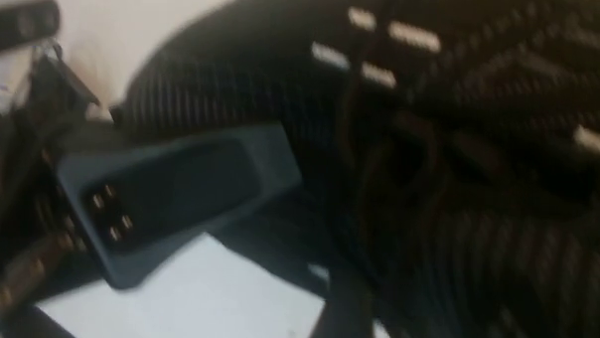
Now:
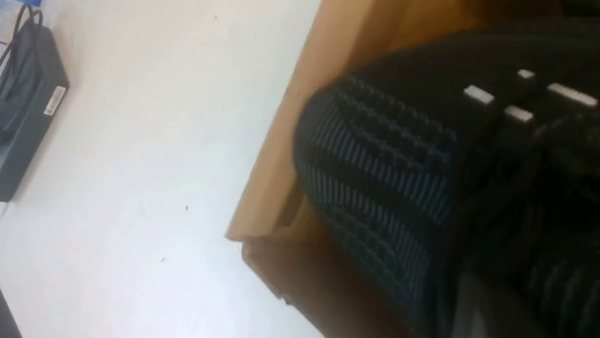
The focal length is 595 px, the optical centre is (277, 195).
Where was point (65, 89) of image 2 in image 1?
[96, 107]
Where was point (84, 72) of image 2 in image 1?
[116, 86]
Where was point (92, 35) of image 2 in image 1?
[118, 53]
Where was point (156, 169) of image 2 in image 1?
hidden
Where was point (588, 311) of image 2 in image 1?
on the gripper
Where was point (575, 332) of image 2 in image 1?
on the gripper
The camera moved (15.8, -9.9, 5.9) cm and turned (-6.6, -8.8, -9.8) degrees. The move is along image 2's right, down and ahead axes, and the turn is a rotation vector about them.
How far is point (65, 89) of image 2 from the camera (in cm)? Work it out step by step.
In image 1: (96, 107)
Lens distortion: small
Without the rotation = (96, 107) rotated by (6.6, 8.8, 9.8) degrees = (211, 18)
Shift in x = 211 - 65 = 146 px
Pixels from centre = 211 - 277 = -66 px
Depth = (focal length × move right - pixels from centre × move ahead) / shift = (595 × 15.8 - (-66) × 5.9) / 146 = (9401 - (-389.4)) / 146 = 9790.4 / 146 = 67.1 cm
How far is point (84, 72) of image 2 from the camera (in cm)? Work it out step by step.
In image 1: (116, 86)
Lens distortion: small
Without the rotation = (116, 86) rotated by (6.6, 8.8, 9.8) degrees = (234, -1)
Shift in x = 234 - 84 = 150 px
Pixels from centre = 234 - 277 = -43 px
Depth = (focal length × move right - pixels from centre × move ahead) / shift = (595 × 15.8 - (-43) × 5.9) / 150 = (9401 - (-253.7)) / 150 = 9654.7 / 150 = 64.4 cm
